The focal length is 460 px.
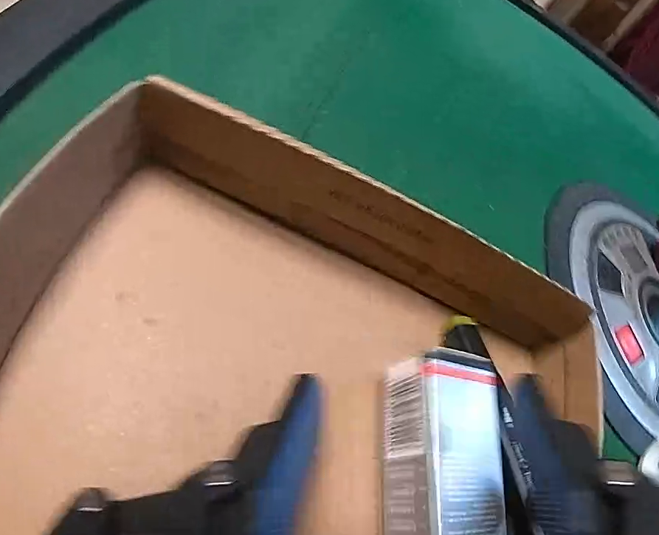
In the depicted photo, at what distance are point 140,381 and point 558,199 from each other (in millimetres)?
256

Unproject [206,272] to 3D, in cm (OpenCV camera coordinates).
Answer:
(-4.3, 0.2, 15.4)

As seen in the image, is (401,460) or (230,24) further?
(230,24)

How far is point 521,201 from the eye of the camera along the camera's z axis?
0.245 metres

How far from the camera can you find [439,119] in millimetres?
254

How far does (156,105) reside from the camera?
147 mm

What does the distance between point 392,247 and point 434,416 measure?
0.222 feet

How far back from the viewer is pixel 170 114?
14.9 cm

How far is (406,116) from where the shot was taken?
24.3 centimetres

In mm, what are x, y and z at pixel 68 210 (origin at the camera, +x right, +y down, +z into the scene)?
(-87, -18, 131)

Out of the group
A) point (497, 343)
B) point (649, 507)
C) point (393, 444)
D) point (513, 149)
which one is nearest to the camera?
point (649, 507)

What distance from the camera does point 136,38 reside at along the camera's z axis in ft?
0.659

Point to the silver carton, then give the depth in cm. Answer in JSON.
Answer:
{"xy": [445, 516], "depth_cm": 10.9}

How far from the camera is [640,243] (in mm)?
277

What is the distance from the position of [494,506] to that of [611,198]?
273 millimetres

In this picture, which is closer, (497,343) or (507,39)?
(497,343)

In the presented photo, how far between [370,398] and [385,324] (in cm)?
3.0

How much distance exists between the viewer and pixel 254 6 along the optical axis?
0.249 m
